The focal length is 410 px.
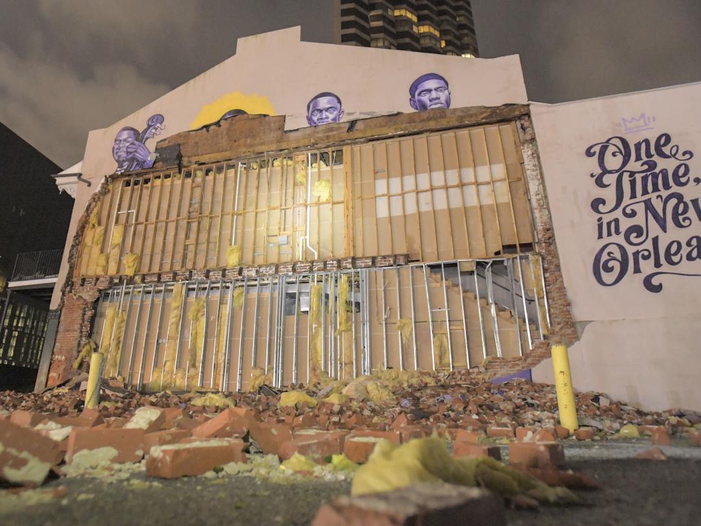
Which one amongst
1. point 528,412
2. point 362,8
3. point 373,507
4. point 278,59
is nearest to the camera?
point 373,507

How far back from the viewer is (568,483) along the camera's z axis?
210 centimetres

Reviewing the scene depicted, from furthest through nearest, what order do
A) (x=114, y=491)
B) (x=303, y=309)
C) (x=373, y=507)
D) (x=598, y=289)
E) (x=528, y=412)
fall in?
(x=303, y=309) > (x=598, y=289) > (x=528, y=412) > (x=114, y=491) > (x=373, y=507)

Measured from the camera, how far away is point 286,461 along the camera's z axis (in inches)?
104

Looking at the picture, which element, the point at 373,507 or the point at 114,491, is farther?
the point at 114,491

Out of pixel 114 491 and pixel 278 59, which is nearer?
pixel 114 491

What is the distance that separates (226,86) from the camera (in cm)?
1357

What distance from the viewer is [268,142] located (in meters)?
12.4

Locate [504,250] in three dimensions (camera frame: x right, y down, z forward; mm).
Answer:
(3618, -308, 9888)

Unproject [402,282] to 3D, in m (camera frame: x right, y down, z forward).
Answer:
(1.25, 0.48, 10.07)

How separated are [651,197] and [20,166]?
41.7 metres

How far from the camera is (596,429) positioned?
5.22 m

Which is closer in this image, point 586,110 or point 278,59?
point 586,110

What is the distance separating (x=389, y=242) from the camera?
10505 mm

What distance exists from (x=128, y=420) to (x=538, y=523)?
12.4ft

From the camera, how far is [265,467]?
8.53 feet

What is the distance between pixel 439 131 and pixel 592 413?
7.78 metres

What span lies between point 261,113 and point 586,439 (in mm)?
12016

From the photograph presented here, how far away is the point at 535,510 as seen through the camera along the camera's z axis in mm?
1765

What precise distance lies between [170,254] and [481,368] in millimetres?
8996

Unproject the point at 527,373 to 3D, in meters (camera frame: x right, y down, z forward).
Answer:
(3.56, 2.23, 8.48)

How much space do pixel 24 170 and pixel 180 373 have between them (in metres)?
33.9

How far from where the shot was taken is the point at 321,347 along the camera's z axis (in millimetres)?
9896
